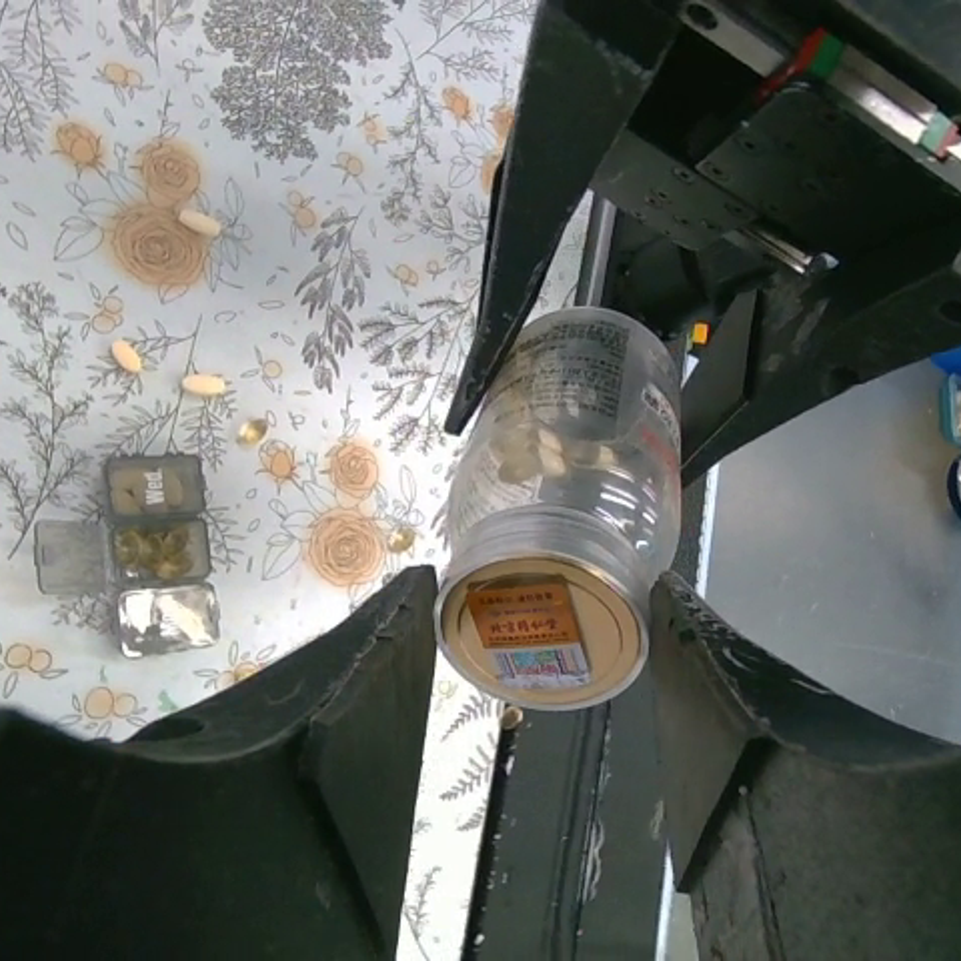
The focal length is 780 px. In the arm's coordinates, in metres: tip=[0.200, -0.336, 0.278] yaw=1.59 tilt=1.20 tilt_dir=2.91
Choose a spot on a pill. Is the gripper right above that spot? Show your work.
Pill: at (127, 355)
Spot straight below the gripper: (539, 588)
Error right in the picture ≈ -0.067 m
Error up in the picture ≈ 0.129 m
Picture right, in the arm's axes = (cos(yaw), sin(yaw)) = (cos(1.59), sin(1.59)) = (-0.019, 1.000)
Picture up, in the arm's axes = (-sin(yaw), cos(yaw)) = (-1.000, -0.019)
Move = error right × picture right + error up × picture up = -0.067 × (-0.019, 1.000) + 0.129 × (-1.000, -0.019) = (-0.128, -0.069) m
New position = tip + move = (0.200, -0.336) + (-0.128, -0.069) = (0.072, -0.405) m
Length of the move = √((-0.128)² + (-0.069)²) = 0.145 m
Lined up (within 0.02 m)? 0.145 ≥ 0.02, so no
